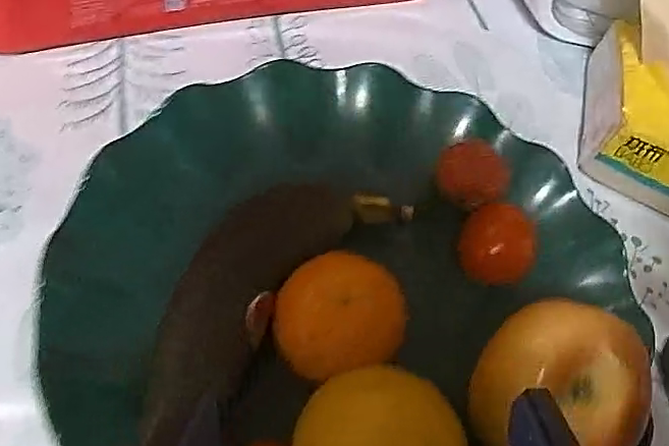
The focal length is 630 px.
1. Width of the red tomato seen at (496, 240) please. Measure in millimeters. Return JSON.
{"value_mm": 33}
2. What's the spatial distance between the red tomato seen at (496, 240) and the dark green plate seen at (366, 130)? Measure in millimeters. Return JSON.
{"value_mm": 81}
